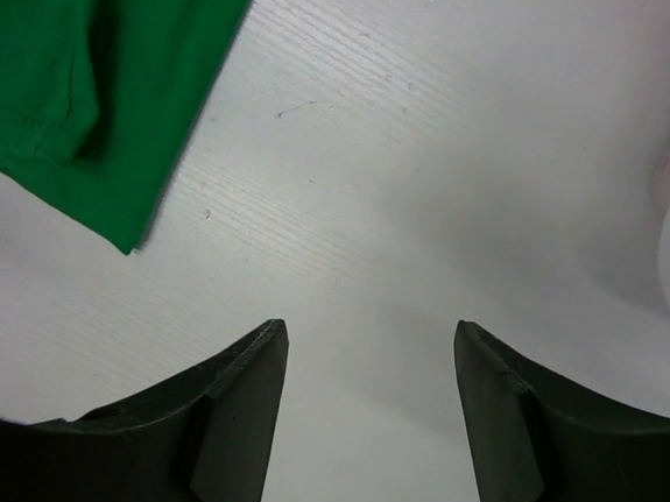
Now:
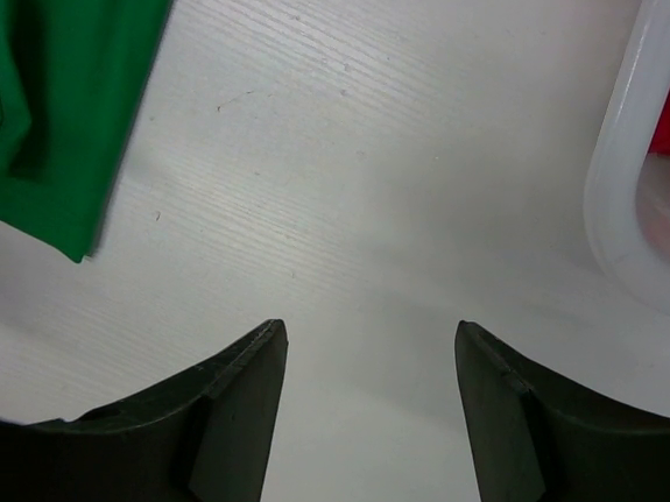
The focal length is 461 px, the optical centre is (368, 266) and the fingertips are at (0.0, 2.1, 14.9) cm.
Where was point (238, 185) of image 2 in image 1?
[291, 191]
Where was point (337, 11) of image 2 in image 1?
[407, 31]
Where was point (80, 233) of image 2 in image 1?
[131, 226]
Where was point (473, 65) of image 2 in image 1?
[536, 96]
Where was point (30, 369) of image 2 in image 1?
[64, 355]
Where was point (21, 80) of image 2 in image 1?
[95, 75]
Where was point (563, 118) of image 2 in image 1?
[619, 154]
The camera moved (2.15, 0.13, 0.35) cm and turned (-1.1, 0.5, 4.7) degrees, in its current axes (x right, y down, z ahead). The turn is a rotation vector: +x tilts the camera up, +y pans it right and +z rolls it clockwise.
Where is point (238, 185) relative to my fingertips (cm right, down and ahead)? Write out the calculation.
Match in image 1: (291, 191)
Lens distortion: small
Corrected for the turn = (291, 191) rotated by (1.1, -0.5, -4.7) degrees = (280, 189)
Disparity in x = 280 - 238 = 42 px
Pixels from centre = 280 - 368 = -88 px
Depth = (focal length * move right - pixels from centre * move ahead) / disparity = (461 * 2.15 - (-88) * 0.35) / 42 = (991.15 - (-30.8)) / 42 = 1021.95 / 42 = 24.3 cm
Right of the camera = (x - centre x) * depth / focal length = (238 - 368) * 24.3 / 461 = -6.9 cm
Down from the camera = (y - centre y) * depth / focal length = (185 - 266) * 24.3 / 461 = -4.3 cm
From the fingertips = (right, down, depth) - fingertips = (-6.9, -4.3, 24.3) - (0.0, 2.1, 14.9) = (-6.9, -6.4, 9.4) cm
Between the fingers? no
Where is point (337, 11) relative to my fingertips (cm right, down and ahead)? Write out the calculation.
Match in image 1: (407, 31)
Lens distortion: small
Corrected for the turn = (407, 31) rotated by (1.1, -0.5, -4.7) degrees = (383, 18)
Disparity in x = 383 - 337 = 46 px
Pixels from centre = 383 - 368 = 15 px
Depth = (focal length * move right - pixels from centre * move ahead) / disparity = (461 * 2.15 - 15 * 0.35) / 46 = (991.15 - 5.25) / 46 = 985.9 / 46 = 21.4 cm
Right of the camera: about -1.5 cm
Down from the camera: about -12.0 cm
From the fingertips = (right, down, depth) - fingertips = (-1.5, -12.0, 21.4) - (0.0, 2.1, 14.9) = (-1.5, -14.1, 6.5) cm
Between the fingers? no
